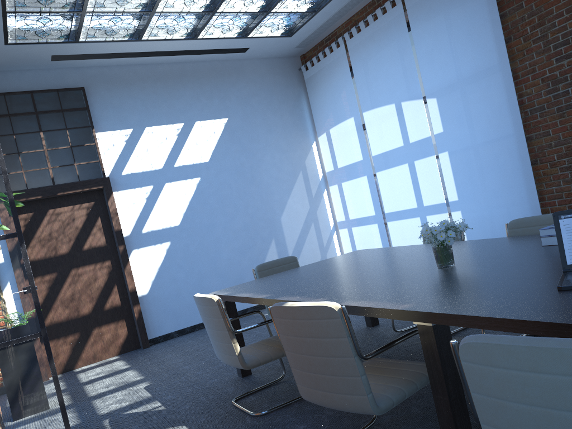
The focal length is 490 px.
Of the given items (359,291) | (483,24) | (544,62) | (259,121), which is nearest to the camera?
(359,291)

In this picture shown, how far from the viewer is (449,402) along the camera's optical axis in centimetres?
223

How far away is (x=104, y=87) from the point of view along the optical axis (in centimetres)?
698

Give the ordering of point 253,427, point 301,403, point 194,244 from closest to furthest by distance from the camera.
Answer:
point 253,427 → point 301,403 → point 194,244

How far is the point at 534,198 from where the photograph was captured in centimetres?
527

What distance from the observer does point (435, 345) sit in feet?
7.28

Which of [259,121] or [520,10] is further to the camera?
[259,121]

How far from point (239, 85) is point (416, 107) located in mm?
2995

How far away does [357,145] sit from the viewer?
7616 millimetres

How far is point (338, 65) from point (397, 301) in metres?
5.95

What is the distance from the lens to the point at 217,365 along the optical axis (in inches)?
203

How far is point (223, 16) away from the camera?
6.32 m

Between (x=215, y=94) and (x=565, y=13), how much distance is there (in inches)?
191

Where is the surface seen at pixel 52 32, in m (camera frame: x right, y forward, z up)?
(-2.68, 5.69, 2.32)

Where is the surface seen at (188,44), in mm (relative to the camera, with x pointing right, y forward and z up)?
(-1366, 6936, 2653)

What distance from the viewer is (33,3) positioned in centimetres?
499

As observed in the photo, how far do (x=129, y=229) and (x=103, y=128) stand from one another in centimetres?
146

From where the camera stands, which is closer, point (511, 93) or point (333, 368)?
point (333, 368)

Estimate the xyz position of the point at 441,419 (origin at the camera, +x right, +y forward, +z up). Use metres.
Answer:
(0.72, 2.30, -0.86)

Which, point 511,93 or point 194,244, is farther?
point 194,244

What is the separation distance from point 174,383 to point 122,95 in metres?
4.30

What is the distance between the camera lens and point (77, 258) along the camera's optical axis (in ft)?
22.0

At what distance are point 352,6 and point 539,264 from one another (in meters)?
5.50
